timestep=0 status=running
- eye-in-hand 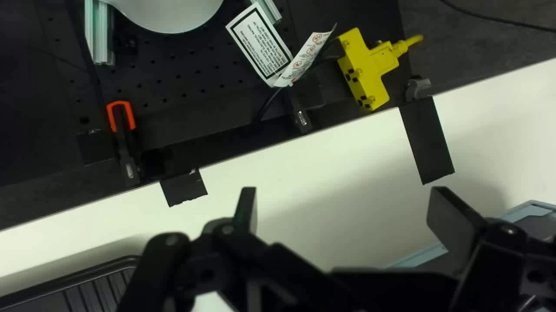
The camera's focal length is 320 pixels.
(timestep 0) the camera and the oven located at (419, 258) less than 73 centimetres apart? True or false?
true

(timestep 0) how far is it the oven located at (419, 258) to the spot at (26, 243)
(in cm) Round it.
48 centimetres

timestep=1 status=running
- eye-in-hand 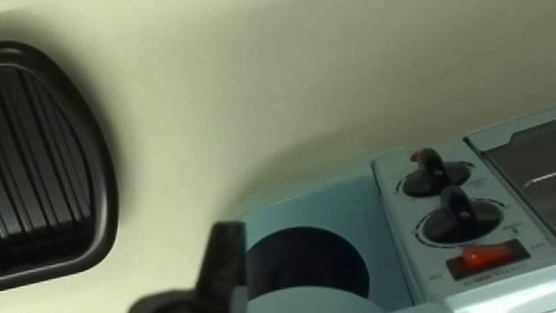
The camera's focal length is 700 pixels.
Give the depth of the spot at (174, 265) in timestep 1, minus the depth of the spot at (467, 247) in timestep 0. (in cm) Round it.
36 centimetres

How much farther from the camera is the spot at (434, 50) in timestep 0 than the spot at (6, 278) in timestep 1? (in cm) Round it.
63 centimetres

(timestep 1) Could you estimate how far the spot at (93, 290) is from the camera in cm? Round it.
49 centimetres

